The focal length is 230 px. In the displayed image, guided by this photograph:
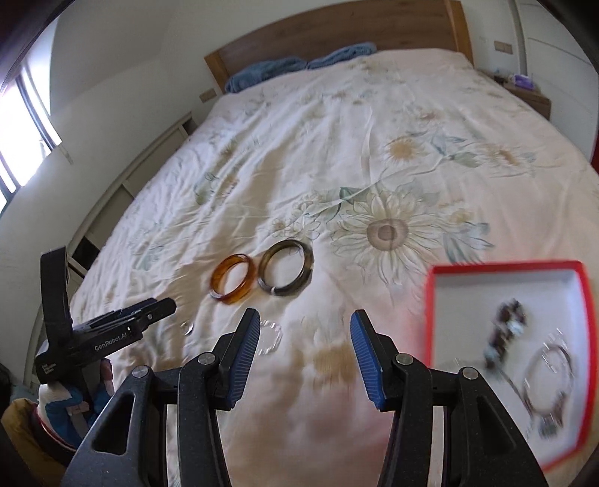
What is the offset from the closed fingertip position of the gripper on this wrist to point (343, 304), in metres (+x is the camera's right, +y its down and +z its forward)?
(0.037, 0.012, 0.099)

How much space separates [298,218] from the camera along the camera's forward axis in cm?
32.8

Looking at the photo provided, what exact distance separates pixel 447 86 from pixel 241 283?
0.887 metres

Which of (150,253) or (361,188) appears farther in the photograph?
(150,253)

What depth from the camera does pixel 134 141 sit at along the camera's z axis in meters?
1.206

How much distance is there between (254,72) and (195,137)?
50.8 cm

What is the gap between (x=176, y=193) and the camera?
606mm

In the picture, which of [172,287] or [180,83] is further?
[180,83]

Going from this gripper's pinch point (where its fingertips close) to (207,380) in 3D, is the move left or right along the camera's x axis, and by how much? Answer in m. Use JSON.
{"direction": "left", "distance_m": 0.036}

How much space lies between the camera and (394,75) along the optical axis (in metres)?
0.695

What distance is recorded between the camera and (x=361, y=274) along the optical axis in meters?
0.242

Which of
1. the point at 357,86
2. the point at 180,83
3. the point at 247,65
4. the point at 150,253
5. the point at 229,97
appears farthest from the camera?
the point at 180,83

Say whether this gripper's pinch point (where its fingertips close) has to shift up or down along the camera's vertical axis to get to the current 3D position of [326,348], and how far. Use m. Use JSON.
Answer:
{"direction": "down", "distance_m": 0.054}

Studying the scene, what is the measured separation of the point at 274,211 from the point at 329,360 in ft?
0.806

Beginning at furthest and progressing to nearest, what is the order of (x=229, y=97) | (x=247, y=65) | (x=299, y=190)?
(x=247, y=65)
(x=229, y=97)
(x=299, y=190)

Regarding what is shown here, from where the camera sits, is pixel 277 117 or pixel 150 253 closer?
pixel 150 253

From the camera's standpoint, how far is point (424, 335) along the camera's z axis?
18.4 cm

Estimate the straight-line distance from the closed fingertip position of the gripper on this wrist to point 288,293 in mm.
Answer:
142

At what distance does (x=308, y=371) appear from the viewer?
0.672 ft

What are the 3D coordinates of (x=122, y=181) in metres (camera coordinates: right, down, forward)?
(-1.264, -0.510, 1.169)

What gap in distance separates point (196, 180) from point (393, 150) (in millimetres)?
476

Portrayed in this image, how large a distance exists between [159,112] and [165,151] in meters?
0.367

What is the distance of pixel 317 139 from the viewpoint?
1.526 feet

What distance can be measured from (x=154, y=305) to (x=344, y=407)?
21.2 cm

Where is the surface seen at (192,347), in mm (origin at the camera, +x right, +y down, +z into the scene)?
(-151, 123, 269)

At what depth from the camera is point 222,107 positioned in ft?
3.624

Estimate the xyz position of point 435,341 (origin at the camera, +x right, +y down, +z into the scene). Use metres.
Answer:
(0.119, 0.078, 0.175)
